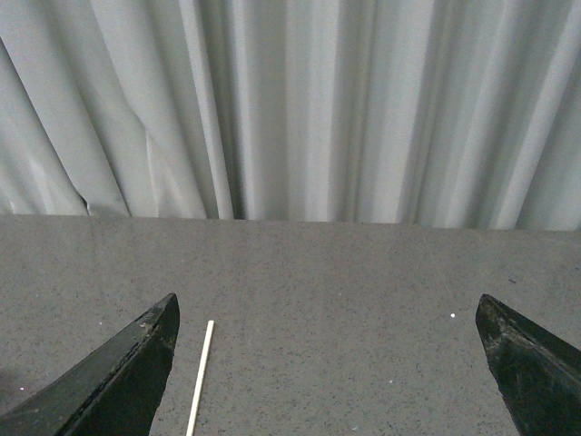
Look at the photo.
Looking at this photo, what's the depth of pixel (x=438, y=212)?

70.8 centimeters

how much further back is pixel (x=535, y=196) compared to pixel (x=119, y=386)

59.9 centimeters

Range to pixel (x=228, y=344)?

44.2 centimeters

